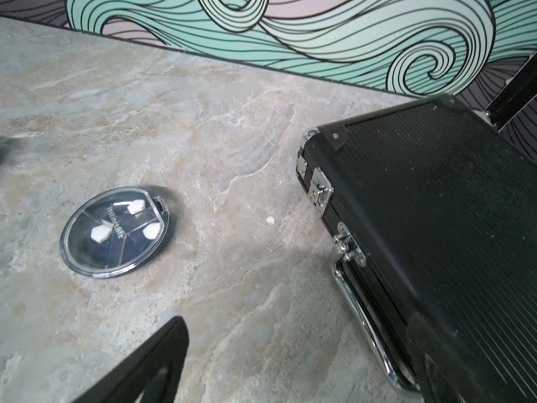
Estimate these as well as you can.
Relative to the gripper, how far over to the left or right is the black latched case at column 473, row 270?
5.0 in right
Still short of the black latched case after the jaws advance 3 in straight ahead? Reply YES or NO.
NO
